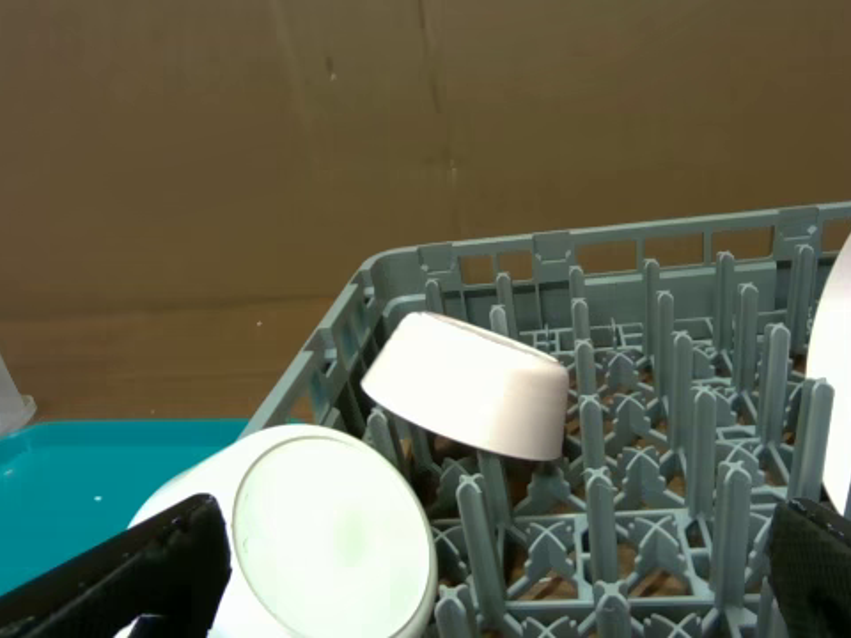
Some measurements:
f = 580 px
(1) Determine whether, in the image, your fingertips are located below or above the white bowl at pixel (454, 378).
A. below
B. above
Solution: A. below
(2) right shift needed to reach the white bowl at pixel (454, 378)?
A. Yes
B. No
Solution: B. No
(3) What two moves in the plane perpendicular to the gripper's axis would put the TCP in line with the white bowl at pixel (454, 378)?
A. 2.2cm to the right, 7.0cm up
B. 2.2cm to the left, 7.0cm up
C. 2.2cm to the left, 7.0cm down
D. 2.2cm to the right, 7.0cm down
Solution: C. 2.2cm to the left, 7.0cm down
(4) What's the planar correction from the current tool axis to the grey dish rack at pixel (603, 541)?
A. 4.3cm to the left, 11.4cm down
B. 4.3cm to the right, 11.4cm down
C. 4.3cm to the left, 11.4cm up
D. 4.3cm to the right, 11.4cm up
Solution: B. 4.3cm to the right, 11.4cm down
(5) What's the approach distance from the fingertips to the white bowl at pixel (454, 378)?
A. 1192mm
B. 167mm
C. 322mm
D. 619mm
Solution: B. 167mm
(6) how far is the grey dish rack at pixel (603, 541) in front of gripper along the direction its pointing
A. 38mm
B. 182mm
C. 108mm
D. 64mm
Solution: C. 108mm
